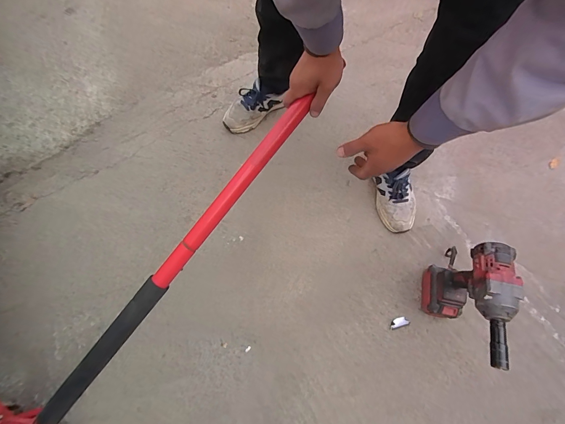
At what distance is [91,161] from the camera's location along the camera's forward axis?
39.02 inches

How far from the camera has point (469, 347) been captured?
76.7 centimetres

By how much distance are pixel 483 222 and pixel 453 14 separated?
610mm

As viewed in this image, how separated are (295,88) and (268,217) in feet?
1.449

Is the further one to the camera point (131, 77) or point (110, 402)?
point (131, 77)

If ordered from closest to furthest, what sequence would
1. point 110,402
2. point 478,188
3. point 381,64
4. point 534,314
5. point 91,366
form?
point 91,366 → point 110,402 → point 534,314 → point 478,188 → point 381,64

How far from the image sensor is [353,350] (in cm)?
76.6

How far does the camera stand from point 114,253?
0.858m

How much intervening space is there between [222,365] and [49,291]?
1.643ft

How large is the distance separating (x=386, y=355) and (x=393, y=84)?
894 millimetres

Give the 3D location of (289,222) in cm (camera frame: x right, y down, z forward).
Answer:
(2.1, 2.9, 89.4)

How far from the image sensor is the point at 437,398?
72.4cm

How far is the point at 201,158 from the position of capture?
3.185ft

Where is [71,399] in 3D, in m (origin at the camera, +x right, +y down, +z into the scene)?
(-0.396, 0.352, 0.576)

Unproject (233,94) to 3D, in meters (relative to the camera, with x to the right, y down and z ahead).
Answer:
(-0.172, -0.413, 1.077)

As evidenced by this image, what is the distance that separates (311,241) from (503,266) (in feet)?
1.466

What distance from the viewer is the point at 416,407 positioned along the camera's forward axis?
72.2 centimetres

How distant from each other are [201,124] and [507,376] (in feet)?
3.670

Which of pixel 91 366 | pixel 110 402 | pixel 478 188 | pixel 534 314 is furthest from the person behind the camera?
pixel 478 188

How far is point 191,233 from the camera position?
22.28 inches

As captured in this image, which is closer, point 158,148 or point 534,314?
point 534,314

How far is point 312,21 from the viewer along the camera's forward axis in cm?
43.1
